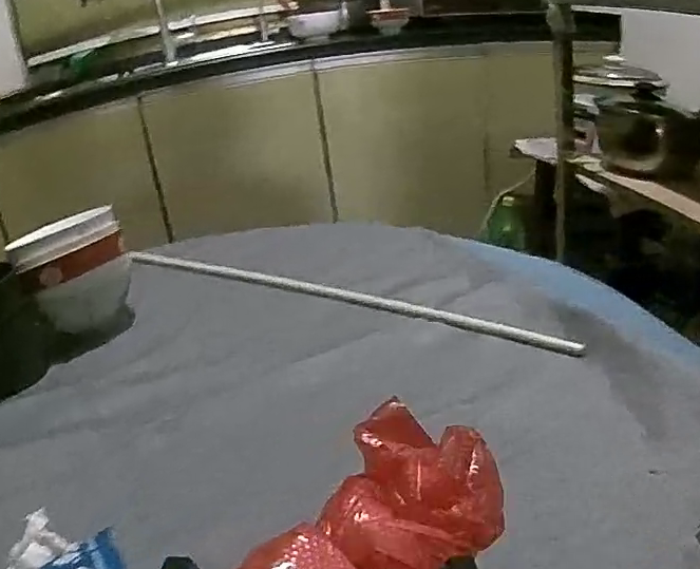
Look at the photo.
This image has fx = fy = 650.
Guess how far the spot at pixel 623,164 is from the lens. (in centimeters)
approximately 94.6 centimeters
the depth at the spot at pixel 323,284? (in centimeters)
approximately 62.2 centimeters
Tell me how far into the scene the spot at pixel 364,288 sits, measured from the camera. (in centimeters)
approximately 60.5 centimeters
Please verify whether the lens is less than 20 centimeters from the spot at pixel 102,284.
no
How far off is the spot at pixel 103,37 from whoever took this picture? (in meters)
approximately 1.841 meters
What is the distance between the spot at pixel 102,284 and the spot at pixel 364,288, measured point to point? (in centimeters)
approximately 24.0 centimeters
